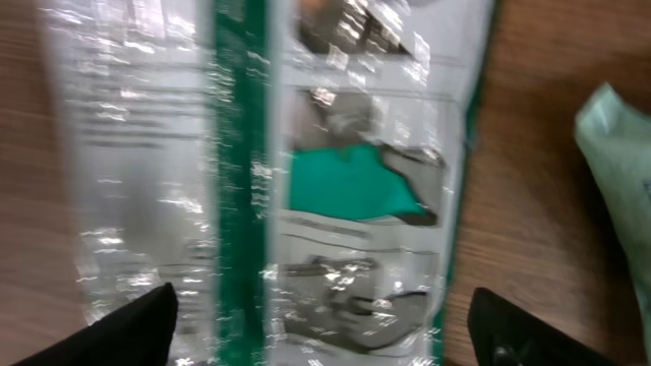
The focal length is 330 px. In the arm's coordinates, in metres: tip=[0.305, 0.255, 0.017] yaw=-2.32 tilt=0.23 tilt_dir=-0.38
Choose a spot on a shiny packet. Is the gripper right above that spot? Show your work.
Shiny packet: at (336, 183)
Spot straight below the gripper: (328, 260)
Error right in the image ~ 0.002 m
Error up in the image ~ 0.029 m
Image right, in the arm's axes = (cos(yaw), sin(yaw)) = (cos(-2.32), sin(-2.32)) = (-0.681, -0.732)
Image up, in the arm's axes = (-sin(yaw), cos(yaw)) = (0.732, -0.681)
Move = error right * image right + error up * image up = 0.002 * (-0.681, -0.732) + 0.029 * (0.732, -0.681) = (0.020, -0.021) m
New position = tip + move = (0.305, 0.255) + (0.020, -0.021) = (0.325, 0.234) m
Distance to move = sqrt(0.020**2 + (-0.021)**2) = 0.029 m
Lined up (within 0.02 m)? 0.029 >= 0.02, so no
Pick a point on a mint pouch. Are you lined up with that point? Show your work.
Mint pouch: at (620, 153)
Spot straight below the gripper: (328, 260)
Error right in the image ~ 0.073 m
Error up in the image ~ 0.045 m
Image right, in the arm's axes = (cos(yaw), sin(yaw)) = (cos(-2.32), sin(-2.32)) = (-0.681, -0.732)
Image up, in the arm's axes = (-sin(yaw), cos(yaw)) = (0.732, -0.681)
Move = error right * image right + error up * image up = 0.073 * (-0.681, -0.732) + 0.045 * (0.732, -0.681) = (-0.017, -0.084) m
New position = tip + move = (0.305, 0.255) + (-0.017, -0.084) = (0.288, 0.171) m
Distance to move = sqrt((-0.017)**2 + (-0.084)**2) = 0.086 m
Lined up (within 0.02 m)? 0.086 >= 0.02, so no
